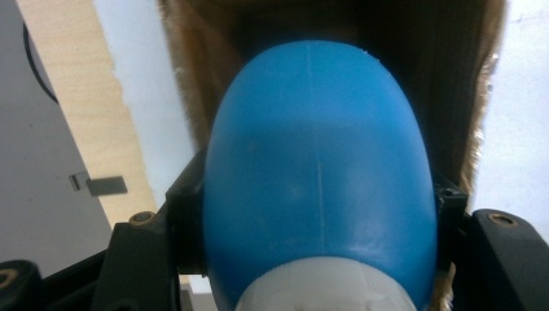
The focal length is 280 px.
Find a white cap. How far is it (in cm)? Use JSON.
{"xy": [319, 283], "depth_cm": 5.4}
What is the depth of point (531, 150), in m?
0.260
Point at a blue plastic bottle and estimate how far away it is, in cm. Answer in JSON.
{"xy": [319, 185], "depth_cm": 6.4}
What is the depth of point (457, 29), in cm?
9.5
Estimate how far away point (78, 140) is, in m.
0.303
